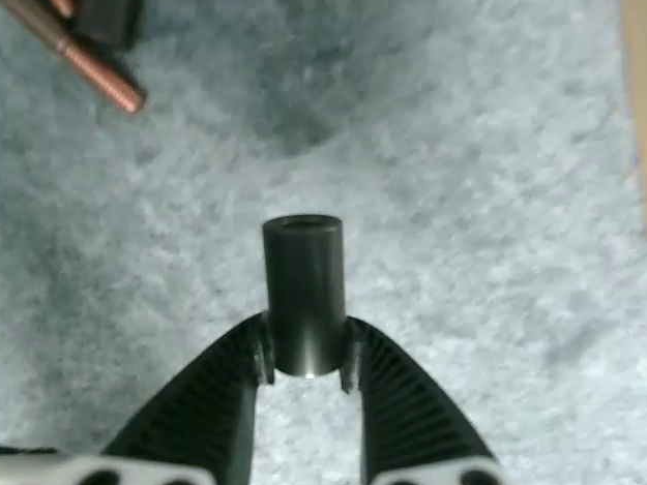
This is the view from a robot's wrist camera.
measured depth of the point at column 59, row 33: 0.152 meters
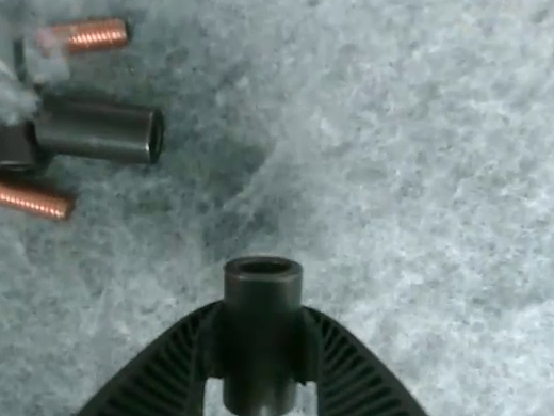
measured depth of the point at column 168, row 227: 0.155 meters
